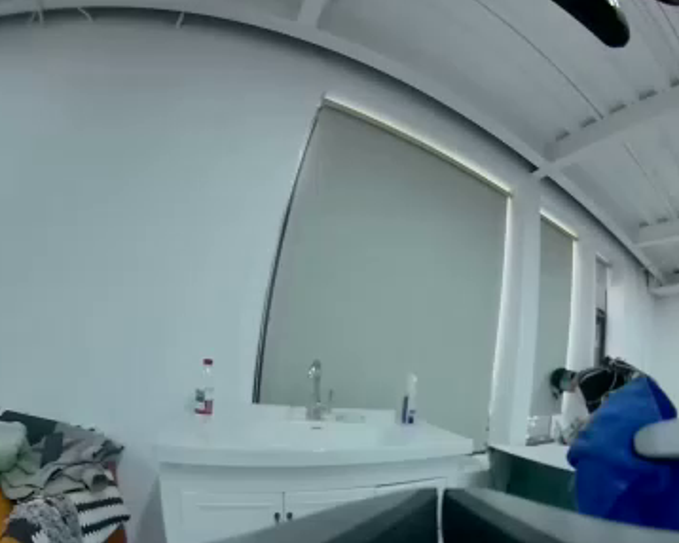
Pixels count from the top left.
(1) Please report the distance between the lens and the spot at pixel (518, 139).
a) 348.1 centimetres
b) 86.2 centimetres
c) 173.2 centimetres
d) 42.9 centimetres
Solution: c
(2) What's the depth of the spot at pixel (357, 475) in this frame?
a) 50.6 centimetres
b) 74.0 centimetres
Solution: b
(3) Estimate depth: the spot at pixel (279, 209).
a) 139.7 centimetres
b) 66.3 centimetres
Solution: a
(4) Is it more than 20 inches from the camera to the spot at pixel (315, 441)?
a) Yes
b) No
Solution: a
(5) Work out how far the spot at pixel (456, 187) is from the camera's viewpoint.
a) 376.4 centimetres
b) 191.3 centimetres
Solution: b
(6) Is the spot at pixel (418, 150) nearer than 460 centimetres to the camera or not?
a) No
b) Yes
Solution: b
